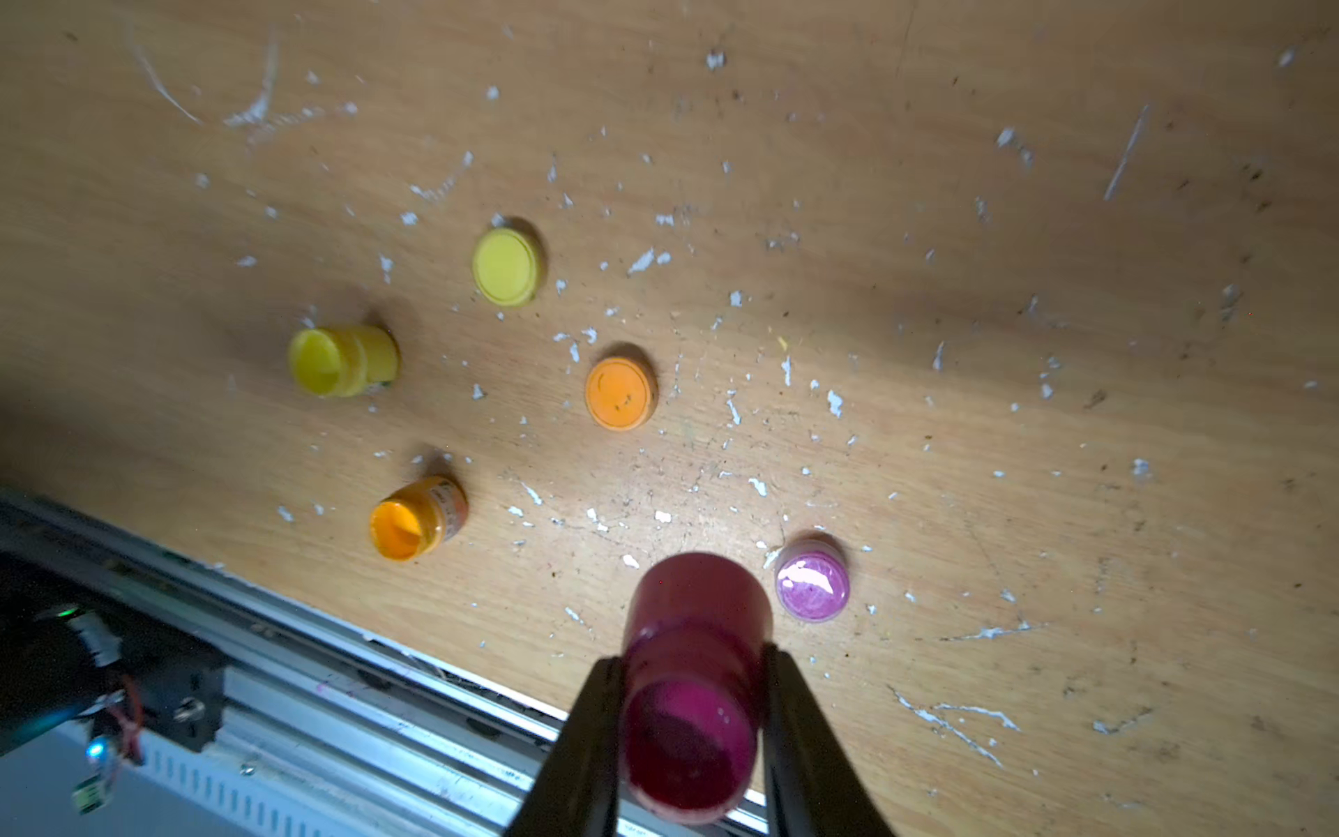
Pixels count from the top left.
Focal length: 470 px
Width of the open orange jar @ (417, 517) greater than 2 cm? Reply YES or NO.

YES

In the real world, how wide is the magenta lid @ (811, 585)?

3.3 cm

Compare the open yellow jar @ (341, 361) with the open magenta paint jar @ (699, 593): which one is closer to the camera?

the open magenta paint jar

